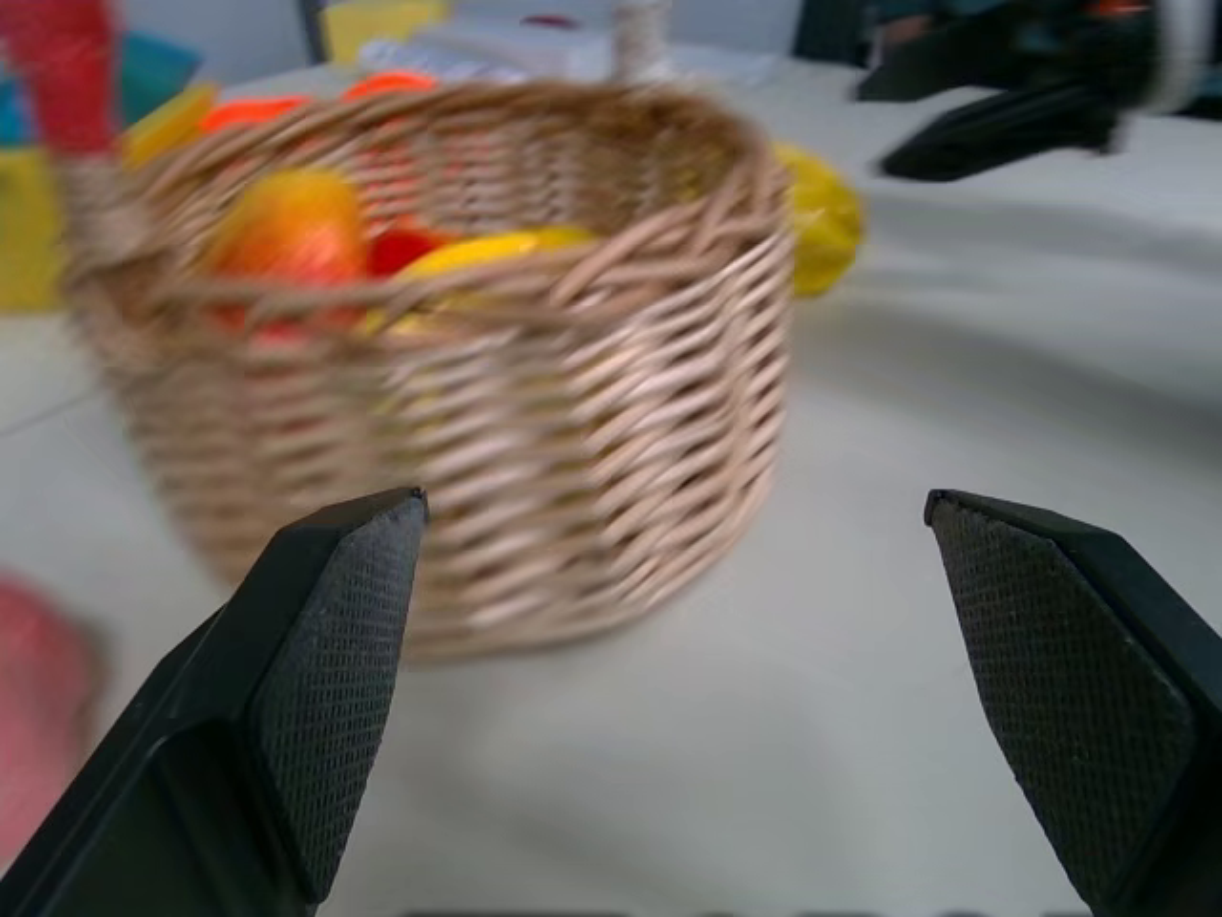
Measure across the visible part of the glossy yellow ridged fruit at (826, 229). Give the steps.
Physical size ~ 6.0 cm
Opposite edges: (815, 155), (834, 284)
Apparent size = sqrt((834 - 815)**2 + (284 - 155)**2) = 130 px
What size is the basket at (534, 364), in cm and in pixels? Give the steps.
Physical size ~ 16.3 cm
Opposite edges: (121, 405), (786, 340)
Apparent size = sqrt((786 - 121)**2 + (405 - 340)**2) = 668 px
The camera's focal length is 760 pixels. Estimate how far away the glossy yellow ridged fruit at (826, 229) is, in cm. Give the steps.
Distance from the camera = focal length * physical size / apparent size = 760 * 6.0 / 130 = 35.1 cm
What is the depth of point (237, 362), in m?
0.15
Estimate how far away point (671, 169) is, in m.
0.26
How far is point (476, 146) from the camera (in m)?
0.30
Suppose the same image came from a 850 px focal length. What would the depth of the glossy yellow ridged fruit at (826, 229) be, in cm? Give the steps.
Distance from the camera = focal length * physical size / apparent size = 850 * 6.0 / 130 = 39.2 cm
